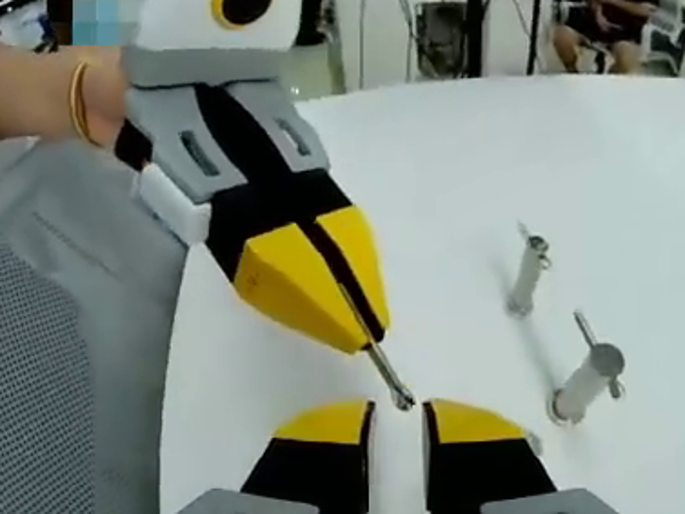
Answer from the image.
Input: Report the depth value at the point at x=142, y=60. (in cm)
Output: About 11.7 centimeters.
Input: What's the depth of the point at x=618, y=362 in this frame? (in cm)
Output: About 13.8 centimeters.
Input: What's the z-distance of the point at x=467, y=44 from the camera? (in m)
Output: About 0.734 meters.
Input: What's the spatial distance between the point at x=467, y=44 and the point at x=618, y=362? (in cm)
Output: About 80.8 centimeters.
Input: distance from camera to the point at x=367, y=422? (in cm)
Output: About 10.0 centimeters.
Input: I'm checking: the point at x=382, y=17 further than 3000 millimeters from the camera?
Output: No.
